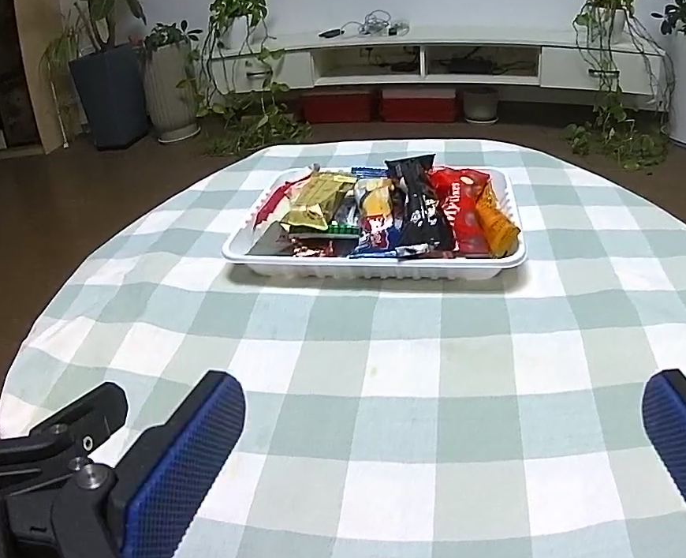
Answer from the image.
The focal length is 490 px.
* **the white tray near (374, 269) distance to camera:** 16.5 inches.
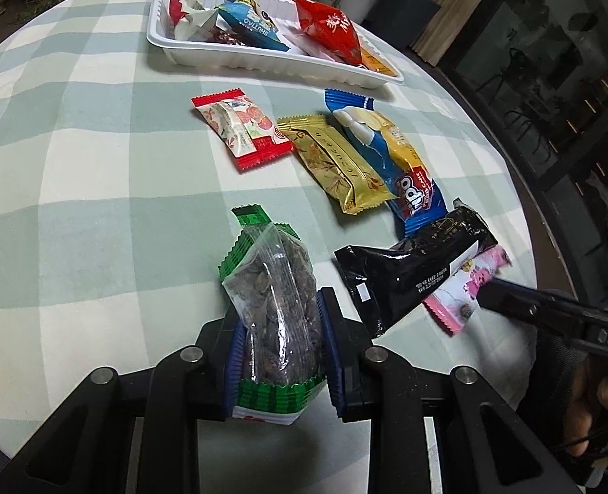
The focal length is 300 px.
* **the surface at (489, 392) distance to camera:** 2.3 inches.
